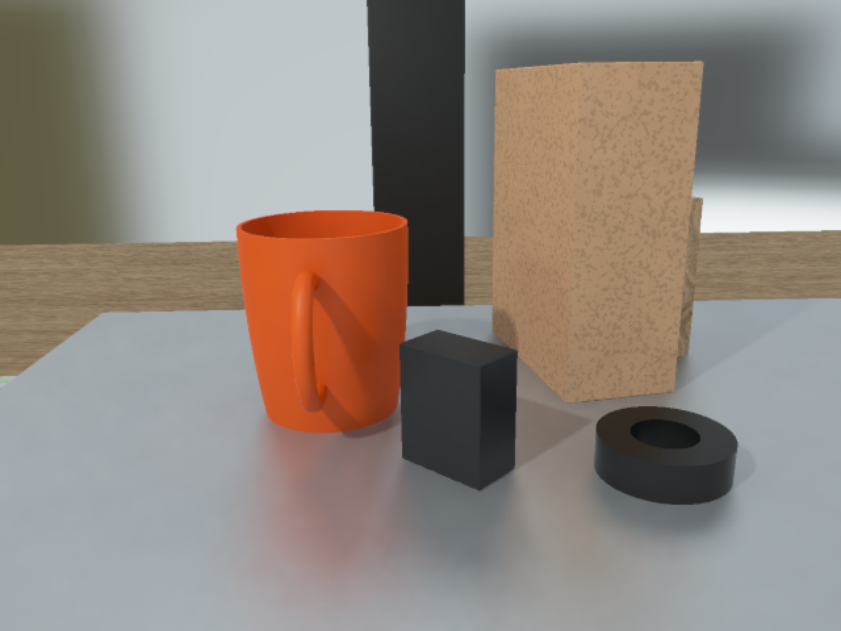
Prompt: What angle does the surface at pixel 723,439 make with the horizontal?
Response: 0 degrees.

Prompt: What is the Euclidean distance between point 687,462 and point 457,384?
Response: 4 inches.

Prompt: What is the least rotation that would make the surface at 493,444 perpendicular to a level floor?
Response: 0 degrees.

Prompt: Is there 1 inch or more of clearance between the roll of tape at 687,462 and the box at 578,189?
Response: Yep.

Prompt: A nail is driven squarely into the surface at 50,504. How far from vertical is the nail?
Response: 0 degrees.

